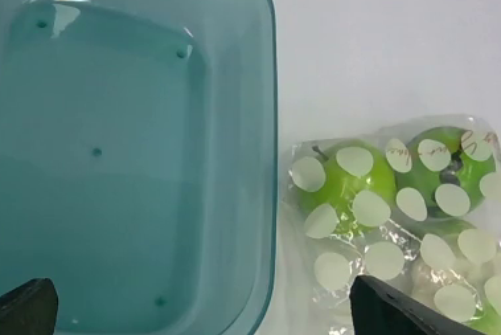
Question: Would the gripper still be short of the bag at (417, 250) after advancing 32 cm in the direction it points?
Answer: no

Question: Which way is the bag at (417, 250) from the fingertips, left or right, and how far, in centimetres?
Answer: 16.3 to the right

